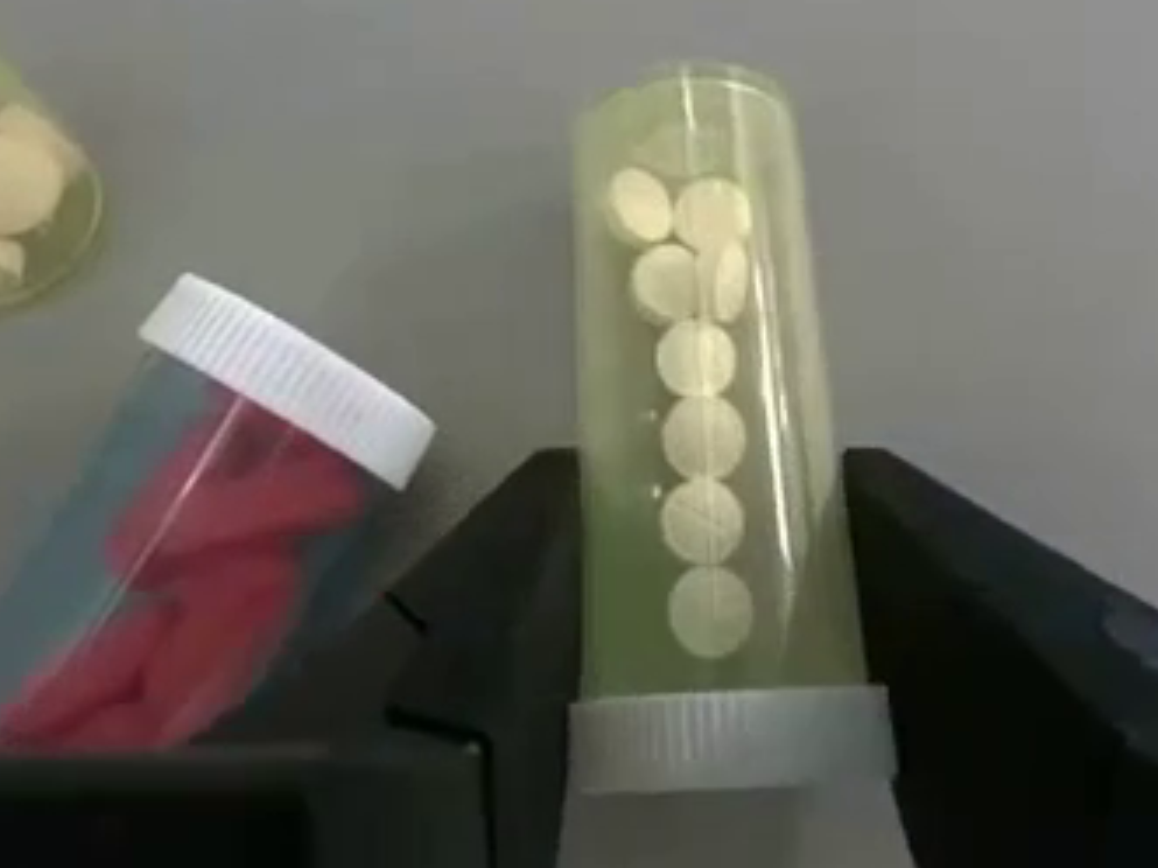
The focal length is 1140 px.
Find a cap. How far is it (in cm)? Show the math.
Pixel: (204, 327)
Edge pixels: (163, 302), (424, 453)
Span in pixels = √((424 - 163)² + (453 - 302)²) = 302 px
True span ≈ 2.4 cm
Distance = focal length · true span / span in pixels = 1140 · 2.4 / 302 = 9.1 cm
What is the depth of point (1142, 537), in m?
0.108
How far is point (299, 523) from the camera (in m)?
0.091
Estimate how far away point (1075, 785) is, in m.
0.062
